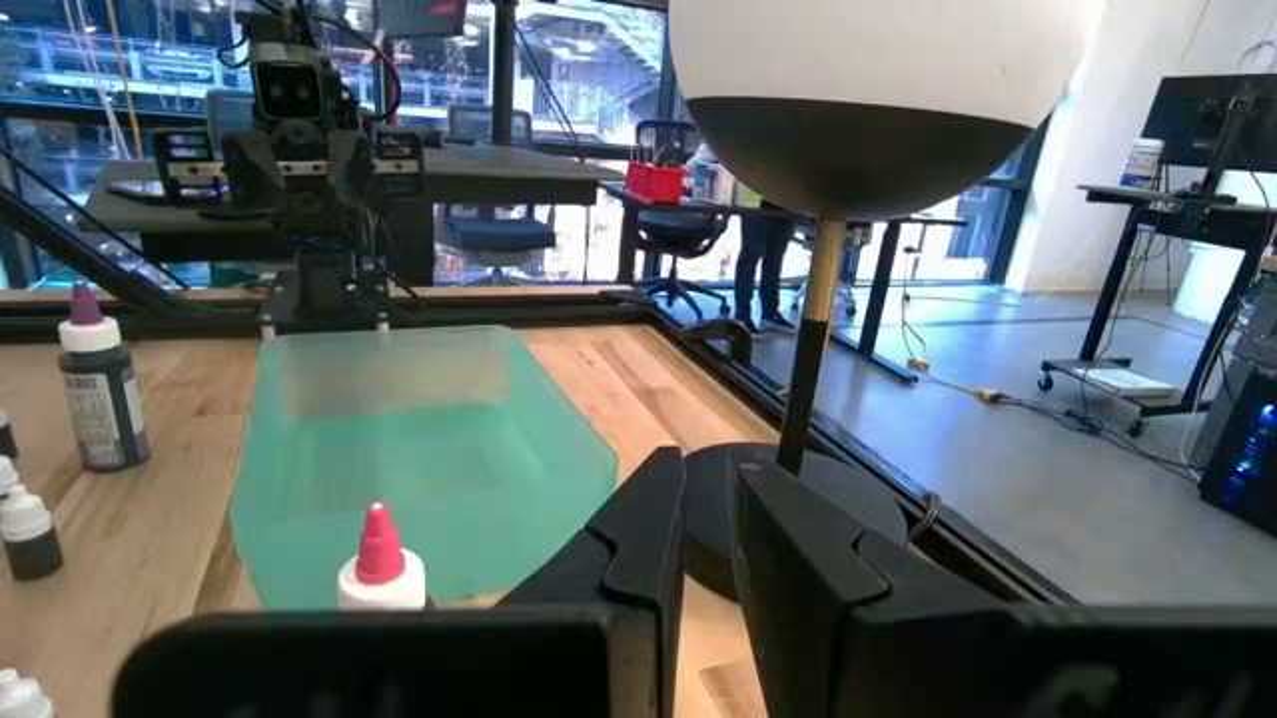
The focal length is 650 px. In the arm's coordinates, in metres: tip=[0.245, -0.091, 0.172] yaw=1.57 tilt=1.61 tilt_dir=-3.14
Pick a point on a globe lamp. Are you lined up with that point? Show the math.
Globe lamp: at (878, 98)
Going straight down, the gripper lands: below the image
Gap right in the image ≈ 0.075 m
Gap up in the image ≈ 0.181 m
Image right, in the arm's axes = (cos(yaw), sin(yaw)) = (cos(1.57), sin(1.57)) = (0.001, 1.000)
Image up, in the arm's axes = (-sin(yaw), cos(yaw)) = (-1.000, 0.001)
Move = gap right × image right + gap up × image up = 0.075 × (0.001, 1.000) + 0.181 × (-1.000, 0.001) = (-0.181, 0.075) m
New position = tip + move = (0.245, -0.091) + (-0.181, 0.075) = (0.064, -0.016) m
Length of the move = √((-0.181)² + 0.075²) = 0.196 m
Lined up (within 0.02 m)? 0.196 ≥ 0.02, so no
